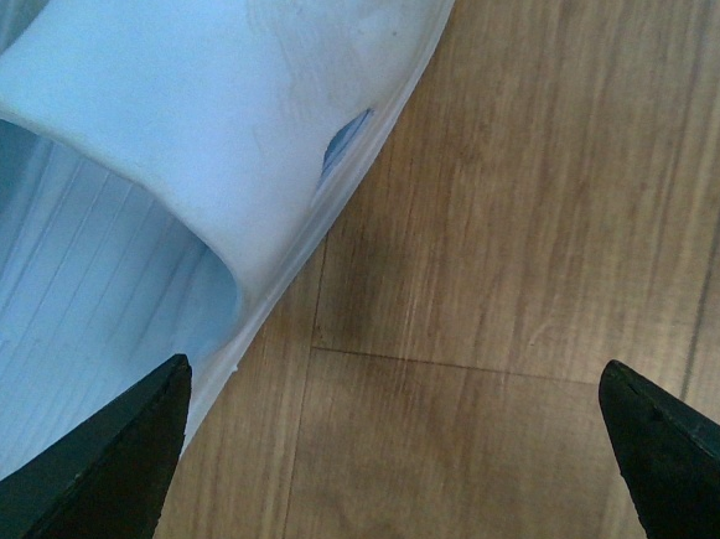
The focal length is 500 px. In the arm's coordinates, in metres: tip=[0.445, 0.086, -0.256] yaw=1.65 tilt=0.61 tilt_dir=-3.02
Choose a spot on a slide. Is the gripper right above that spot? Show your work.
Slide: pixel (182, 119)
Where the gripper would land: (381, 341)
Error right in the picture ≈ -0.045 m
Error up in the picture ≈ 0.052 m
Picture right, in the arm's axes = (cos(yaw), sin(yaw)) = (cos(1.65), sin(1.65)) = (-0.079, 0.997)
Picture up, in the arm's axes = (-sin(yaw), cos(yaw)) = (-0.997, -0.079)
Move = error right · picture right + error up · picture up = -0.045 · (-0.079, 0.997) + 0.052 · (-0.997, -0.079) = (-0.048, -0.049) m
New position = tip + move = (0.445, 0.086) + (-0.048, -0.049) = (0.397, 0.037) m
Length of the move = √((-0.048)² + (-0.049)²) = 0.069 m
Lined up (within 0.02 m)? 0.069 ≥ 0.02, so no
